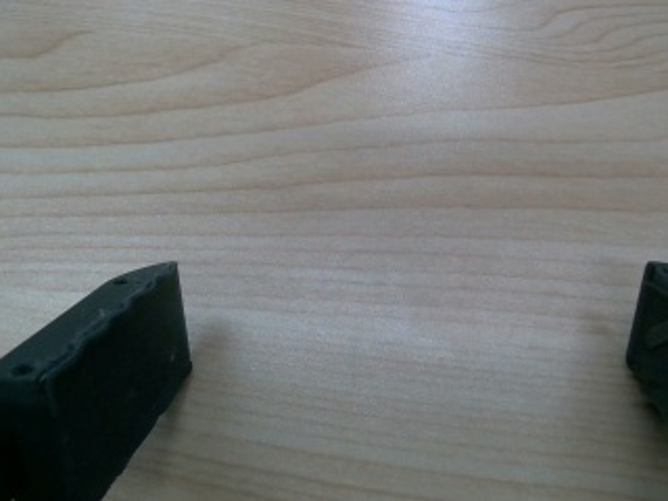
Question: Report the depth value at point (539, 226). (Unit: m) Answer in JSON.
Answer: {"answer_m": 0.108}

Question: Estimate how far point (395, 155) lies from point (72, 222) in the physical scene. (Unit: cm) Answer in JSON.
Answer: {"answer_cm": 8.4}

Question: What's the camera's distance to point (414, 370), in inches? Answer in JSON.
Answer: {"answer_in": 3.8}

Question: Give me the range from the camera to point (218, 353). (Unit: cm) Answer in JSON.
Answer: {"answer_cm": 10.0}

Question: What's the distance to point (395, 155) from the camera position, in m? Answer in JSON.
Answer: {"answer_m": 0.120}

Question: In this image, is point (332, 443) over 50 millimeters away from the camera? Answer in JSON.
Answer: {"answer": true}

